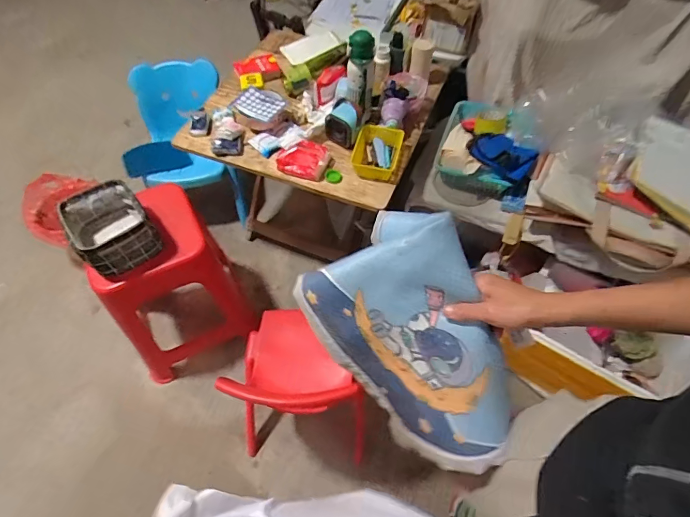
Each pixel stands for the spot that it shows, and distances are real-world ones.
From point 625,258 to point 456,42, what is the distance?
2.856ft

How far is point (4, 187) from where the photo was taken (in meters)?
1.924

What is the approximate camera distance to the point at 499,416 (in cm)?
56.7

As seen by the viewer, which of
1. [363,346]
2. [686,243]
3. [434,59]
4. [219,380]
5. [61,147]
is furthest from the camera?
[61,147]

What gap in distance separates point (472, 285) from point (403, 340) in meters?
0.148

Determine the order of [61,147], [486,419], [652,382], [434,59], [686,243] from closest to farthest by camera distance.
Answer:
1. [486,419]
2. [686,243]
3. [652,382]
4. [434,59]
5. [61,147]

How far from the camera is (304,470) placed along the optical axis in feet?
3.782

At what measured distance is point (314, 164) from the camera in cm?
103.5

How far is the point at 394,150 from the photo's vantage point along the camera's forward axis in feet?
3.613

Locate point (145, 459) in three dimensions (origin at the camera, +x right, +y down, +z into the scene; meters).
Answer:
(-0.569, 0.573, 1.135)

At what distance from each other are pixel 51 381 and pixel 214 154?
0.894 meters

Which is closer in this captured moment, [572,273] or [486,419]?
[486,419]

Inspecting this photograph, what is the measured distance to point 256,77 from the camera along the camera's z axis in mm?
1180

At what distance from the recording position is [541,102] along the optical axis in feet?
4.058

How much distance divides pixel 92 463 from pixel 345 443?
720 millimetres

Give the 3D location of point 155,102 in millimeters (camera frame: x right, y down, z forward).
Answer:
(-674, -555, 1430)

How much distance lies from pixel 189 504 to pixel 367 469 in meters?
0.808

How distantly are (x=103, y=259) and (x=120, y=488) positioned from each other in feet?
2.220

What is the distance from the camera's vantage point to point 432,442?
0.631 m

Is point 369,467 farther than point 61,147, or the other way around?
point 61,147

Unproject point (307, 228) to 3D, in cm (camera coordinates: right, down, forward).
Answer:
(-13.4, -10.6, 145.5)

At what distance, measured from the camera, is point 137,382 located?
1238 mm

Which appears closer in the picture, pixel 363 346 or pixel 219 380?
pixel 363 346
